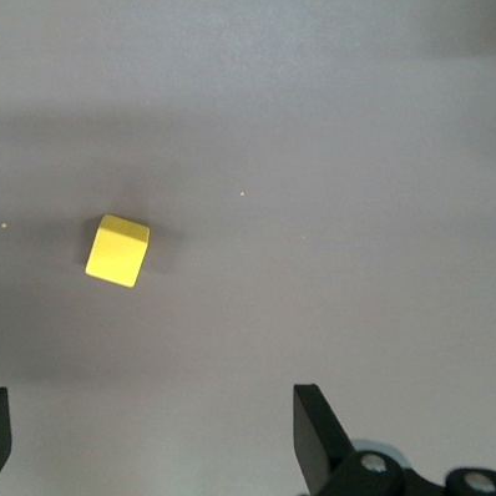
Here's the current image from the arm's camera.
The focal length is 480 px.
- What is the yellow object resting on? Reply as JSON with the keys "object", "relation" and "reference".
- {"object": "yellow block", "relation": "on", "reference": "grey surface"}
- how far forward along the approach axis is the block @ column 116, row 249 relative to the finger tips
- Approximately 29.4 cm.
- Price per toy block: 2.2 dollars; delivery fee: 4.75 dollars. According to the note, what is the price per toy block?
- The price per toy block is 2.2 dollars.
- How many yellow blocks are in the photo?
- There is one yellow block.
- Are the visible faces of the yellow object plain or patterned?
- The visible faces are plain, with no pattern.
